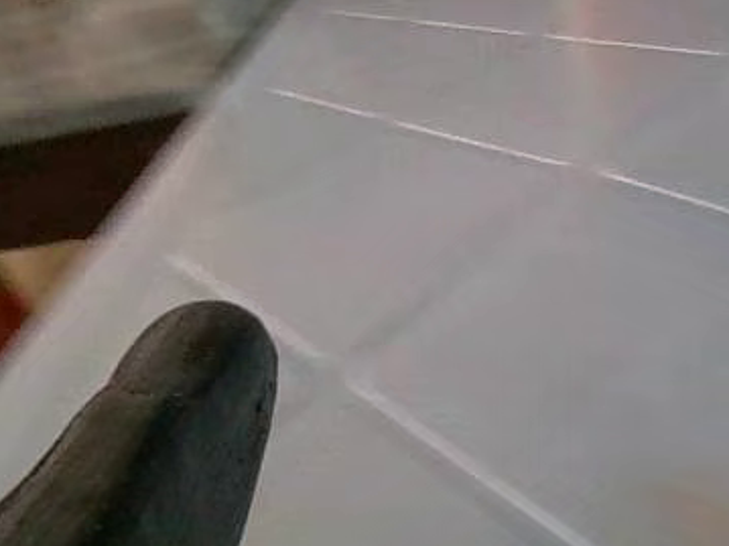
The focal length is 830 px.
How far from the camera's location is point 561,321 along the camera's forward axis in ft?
0.588

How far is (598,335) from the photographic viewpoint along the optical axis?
171 millimetres

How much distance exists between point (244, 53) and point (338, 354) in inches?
13.42

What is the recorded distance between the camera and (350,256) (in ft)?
0.762

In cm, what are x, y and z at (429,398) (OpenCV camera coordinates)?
(1.3, 2.6, 16.7)

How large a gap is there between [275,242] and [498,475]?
0.423ft

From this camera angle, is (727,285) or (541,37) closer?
(727,285)

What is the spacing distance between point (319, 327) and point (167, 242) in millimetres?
91

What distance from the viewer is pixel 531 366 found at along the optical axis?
6.62 inches

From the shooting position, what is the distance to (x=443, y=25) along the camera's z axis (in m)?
0.444

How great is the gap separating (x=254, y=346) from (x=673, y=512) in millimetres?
75

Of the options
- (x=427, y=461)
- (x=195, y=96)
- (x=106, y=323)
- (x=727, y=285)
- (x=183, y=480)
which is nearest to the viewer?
(x=183, y=480)

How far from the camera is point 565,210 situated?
0.225 metres

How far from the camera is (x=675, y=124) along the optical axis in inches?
10.10

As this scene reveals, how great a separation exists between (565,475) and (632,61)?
8.99 inches

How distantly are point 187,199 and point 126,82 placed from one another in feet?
0.718

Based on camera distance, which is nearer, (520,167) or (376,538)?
(376,538)

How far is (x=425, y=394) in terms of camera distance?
6.66 inches

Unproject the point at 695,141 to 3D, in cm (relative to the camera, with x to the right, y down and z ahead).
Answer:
(10.1, -4.1, 24.4)

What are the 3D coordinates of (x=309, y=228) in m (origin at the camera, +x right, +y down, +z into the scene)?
(-0.016, -0.013, 0.256)

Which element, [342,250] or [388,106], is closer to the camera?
[342,250]

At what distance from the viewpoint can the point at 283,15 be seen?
55.6cm

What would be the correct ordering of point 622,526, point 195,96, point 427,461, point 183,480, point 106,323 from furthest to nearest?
point 195,96, point 106,323, point 427,461, point 622,526, point 183,480
